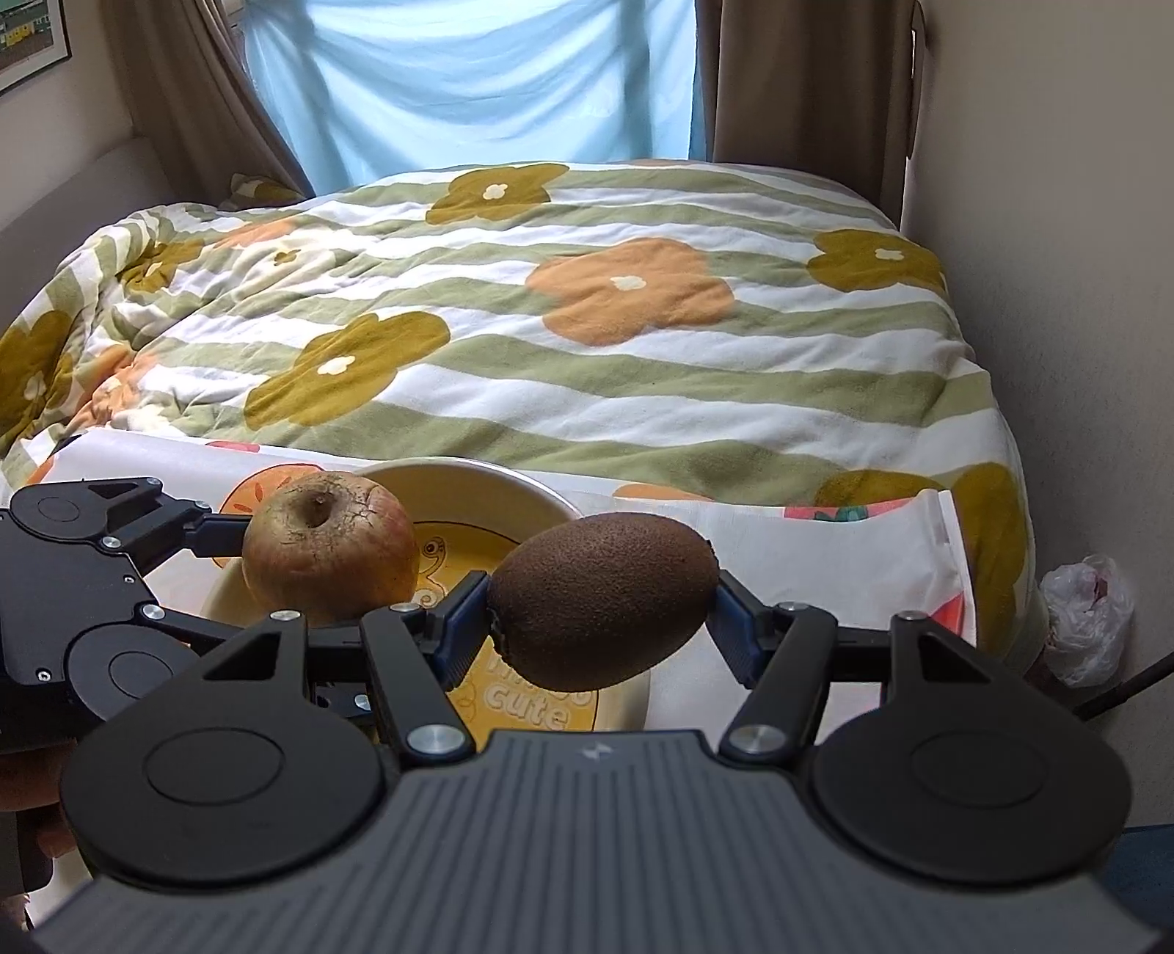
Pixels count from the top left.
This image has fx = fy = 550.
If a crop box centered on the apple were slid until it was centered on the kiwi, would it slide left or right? Right
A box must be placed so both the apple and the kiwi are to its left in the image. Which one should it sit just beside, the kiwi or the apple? The kiwi
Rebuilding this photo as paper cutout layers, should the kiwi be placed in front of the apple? Yes
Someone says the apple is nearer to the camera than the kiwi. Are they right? No
